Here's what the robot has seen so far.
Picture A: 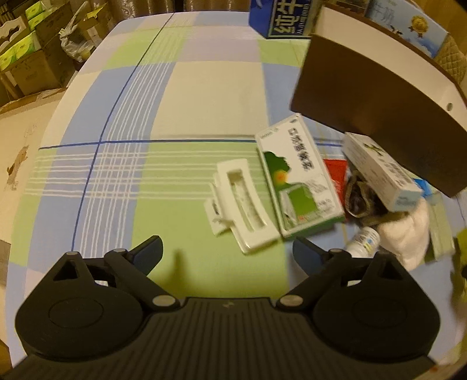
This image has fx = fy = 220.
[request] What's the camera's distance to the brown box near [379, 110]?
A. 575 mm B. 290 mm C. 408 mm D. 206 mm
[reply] D
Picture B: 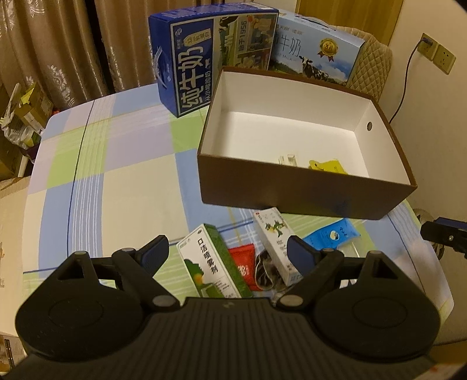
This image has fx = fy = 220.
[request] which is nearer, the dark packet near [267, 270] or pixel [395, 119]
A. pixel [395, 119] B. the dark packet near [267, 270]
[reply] B
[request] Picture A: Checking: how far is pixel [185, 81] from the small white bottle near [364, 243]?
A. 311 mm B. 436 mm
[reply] A
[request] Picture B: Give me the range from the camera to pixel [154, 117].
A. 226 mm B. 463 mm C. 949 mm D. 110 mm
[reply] B
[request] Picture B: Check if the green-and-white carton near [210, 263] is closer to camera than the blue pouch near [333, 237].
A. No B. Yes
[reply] B
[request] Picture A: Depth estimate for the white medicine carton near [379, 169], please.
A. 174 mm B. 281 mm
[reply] A
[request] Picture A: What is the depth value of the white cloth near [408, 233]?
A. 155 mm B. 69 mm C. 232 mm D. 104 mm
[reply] A
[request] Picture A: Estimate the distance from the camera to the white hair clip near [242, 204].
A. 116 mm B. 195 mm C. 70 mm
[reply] B
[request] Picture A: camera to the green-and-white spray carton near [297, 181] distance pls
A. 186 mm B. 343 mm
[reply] A
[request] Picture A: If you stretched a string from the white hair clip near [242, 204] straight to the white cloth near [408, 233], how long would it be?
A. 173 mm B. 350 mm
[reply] A
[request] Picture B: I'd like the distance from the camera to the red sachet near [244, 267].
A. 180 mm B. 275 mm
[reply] B
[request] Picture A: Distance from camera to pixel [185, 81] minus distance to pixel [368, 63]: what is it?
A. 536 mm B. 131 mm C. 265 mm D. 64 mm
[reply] B
